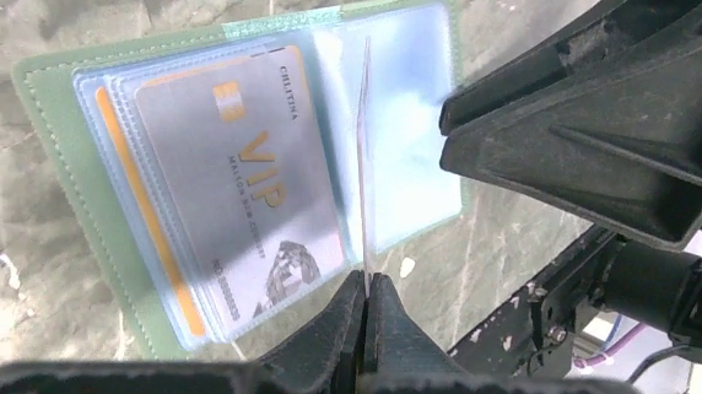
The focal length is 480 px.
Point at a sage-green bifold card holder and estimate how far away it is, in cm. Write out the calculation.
Position in the image: (200, 144)
Edges: (230, 24), (280, 309)
Size in the image = √((280 − 230)² + (309 − 24)²) = 289 px
Real size ≈ 10.3 cm
Distance = focal length × real size ÷ size in the image = 480 × 10.3 ÷ 289 = 17.1 cm
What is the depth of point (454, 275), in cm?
27.1
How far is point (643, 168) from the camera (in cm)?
15.5
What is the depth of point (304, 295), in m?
0.205
